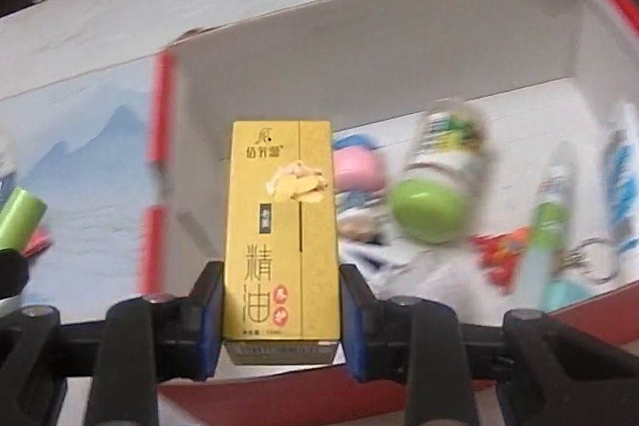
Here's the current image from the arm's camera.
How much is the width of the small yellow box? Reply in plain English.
The real-world width of the small yellow box is close to 27 mm.

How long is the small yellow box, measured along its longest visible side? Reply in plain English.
The longest side of the small yellow box is approximately 66 mm.

